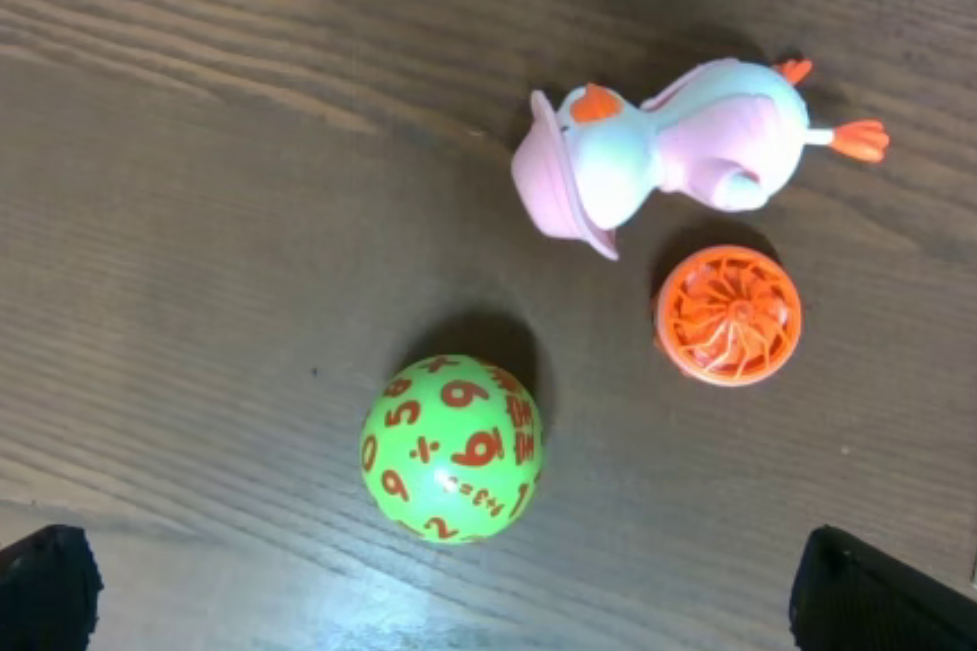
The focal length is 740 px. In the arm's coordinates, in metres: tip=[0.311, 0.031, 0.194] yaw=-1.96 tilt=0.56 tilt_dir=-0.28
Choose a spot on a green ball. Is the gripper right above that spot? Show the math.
Green ball: pixel (453, 444)
Going straight down, the gripper lands at: (455, 456)
Gap right in the image: about -0.001 m
Gap up in the image: about 0.004 m
Image right, in the arm's axes = (cos(yaw), sin(yaw)) = (cos(-1.96), sin(-1.96)) = (-0.379, -0.925)
Image up, in the arm's axes = (-sin(yaw), cos(yaw)) = (0.925, -0.379)
Move = gap right * image right + gap up * image up = -0.001 * (-0.379, -0.925) + 0.004 * (0.925, -0.379) = (0.004, -0.001) m
New position = tip + move = (0.311, 0.031) + (0.004, -0.001) = (0.315, 0.030) m
Distance to move = sqrt(0.004^2 + (-0.001)^2) = 0.004 m
Lined up (within 0.02 m)? 0.004 < 0.02, so yes
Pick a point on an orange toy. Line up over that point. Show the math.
Orange toy: pixel (729, 306)
Going straight down, the gripper lands at: (455, 456)
Gap right in the image: about 0.099 m
Gap up in the image: about 0.053 m
Image right, in the arm's axes = (cos(yaw), sin(yaw)) = (cos(-1.96), sin(-1.96)) = (-0.379, -0.925)
Image up, in the arm's axes = (-sin(yaw), cos(yaw)) = (0.925, -0.379)
Move = gap right * image right + gap up * image up = 0.099 * (-0.379, -0.925) + 0.053 * (0.925, -0.379) = (0.012, -0.112) m
New position = tip + move = (0.311, 0.031) + (0.012, -0.112) = (0.323, -0.081) m
Distance to move = sqrt(0.012^2 + (-0.112)^2) = 0.113 m
Already lined up (within 0.02 m)? 0.113 >= 0.02, so no
